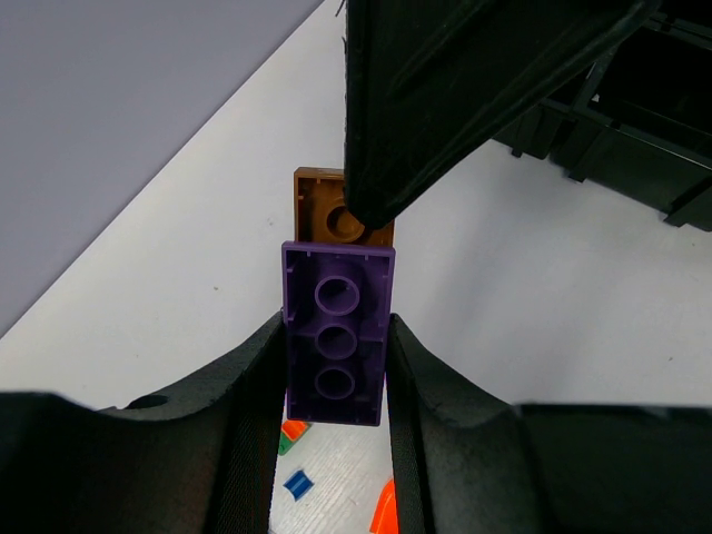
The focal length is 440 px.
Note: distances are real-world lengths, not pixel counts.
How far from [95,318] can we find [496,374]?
0.371 meters

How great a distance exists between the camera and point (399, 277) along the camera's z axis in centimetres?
39.4

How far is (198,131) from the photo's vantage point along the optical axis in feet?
1.575

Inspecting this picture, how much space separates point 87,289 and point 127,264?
4.5 centimetres

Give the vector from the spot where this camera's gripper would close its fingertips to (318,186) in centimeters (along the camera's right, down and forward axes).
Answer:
(-0.5, -4.3, -1.7)

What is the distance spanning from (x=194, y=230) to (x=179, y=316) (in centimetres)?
8.8

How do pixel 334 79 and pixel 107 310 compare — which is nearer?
pixel 107 310

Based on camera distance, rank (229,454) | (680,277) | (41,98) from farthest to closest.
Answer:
(680,277) → (41,98) → (229,454)

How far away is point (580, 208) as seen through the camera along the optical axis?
398 mm

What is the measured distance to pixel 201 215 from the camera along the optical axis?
0.441 m

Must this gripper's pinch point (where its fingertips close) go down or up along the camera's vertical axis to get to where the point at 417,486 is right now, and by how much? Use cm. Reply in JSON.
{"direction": "down", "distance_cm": 1.7}

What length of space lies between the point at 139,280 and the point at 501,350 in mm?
342

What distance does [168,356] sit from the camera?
39.2 cm

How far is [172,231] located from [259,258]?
0.325ft

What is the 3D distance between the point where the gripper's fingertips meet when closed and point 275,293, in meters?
0.261

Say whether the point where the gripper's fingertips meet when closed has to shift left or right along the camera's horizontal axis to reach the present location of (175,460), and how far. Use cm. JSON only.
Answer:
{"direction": "left", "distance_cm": 1.7}

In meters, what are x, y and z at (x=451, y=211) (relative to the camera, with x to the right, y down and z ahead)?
(0.091, -0.055, 0.411)

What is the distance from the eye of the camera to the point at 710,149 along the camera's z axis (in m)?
0.399

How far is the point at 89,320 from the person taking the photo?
0.413 meters

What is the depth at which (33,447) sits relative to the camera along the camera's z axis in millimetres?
35

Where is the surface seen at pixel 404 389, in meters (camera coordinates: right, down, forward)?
(0.011, 0.025, 0.092)

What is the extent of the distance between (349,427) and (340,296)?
252 mm

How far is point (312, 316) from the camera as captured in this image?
135 millimetres

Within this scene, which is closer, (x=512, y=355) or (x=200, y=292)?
(x=512, y=355)

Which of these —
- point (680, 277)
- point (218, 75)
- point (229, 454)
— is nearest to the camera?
point (229, 454)

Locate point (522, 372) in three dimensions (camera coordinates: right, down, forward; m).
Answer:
(0.137, 0.083, 0.353)

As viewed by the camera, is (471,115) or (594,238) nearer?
(471,115)
